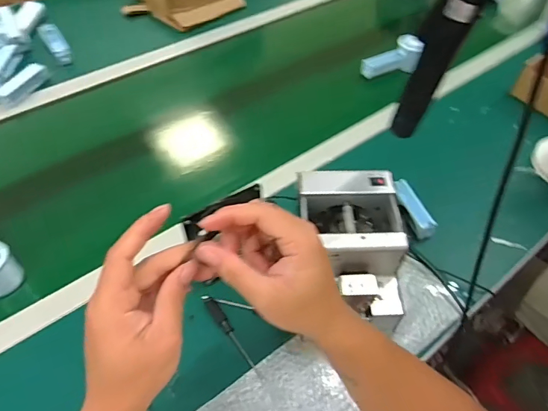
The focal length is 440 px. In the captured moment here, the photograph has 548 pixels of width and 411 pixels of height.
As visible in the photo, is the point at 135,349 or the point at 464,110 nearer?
the point at 135,349

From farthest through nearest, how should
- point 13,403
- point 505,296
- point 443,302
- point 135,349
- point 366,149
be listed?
point 366,149, point 505,296, point 443,302, point 13,403, point 135,349

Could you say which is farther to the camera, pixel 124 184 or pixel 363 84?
pixel 363 84

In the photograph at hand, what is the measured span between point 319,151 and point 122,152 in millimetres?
369

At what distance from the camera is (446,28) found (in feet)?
1.286

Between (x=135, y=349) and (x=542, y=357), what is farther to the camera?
(x=542, y=357)

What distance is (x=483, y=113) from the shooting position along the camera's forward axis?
865 mm

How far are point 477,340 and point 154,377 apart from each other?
4.047 feet

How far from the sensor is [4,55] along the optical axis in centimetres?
93.0

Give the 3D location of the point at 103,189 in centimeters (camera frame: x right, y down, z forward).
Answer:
(-31.3, -2.9, 83.7)

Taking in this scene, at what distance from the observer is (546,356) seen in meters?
1.133

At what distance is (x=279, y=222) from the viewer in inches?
12.72

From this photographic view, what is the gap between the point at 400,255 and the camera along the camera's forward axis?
51.5 cm

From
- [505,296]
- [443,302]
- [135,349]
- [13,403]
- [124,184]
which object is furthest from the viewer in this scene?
[505,296]

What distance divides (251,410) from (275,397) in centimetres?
3.2

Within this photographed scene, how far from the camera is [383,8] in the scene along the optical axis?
122.6 cm

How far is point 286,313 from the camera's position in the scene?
33.2cm

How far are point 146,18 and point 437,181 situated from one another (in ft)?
2.701

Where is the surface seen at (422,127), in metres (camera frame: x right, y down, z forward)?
(0.331, -0.174, 0.947)

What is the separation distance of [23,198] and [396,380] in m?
0.659

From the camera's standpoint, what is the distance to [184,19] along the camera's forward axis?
1.061 meters

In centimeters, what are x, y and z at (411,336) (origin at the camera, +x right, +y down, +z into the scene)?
(18.8, 17.8, 57.2)

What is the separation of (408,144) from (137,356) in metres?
0.834
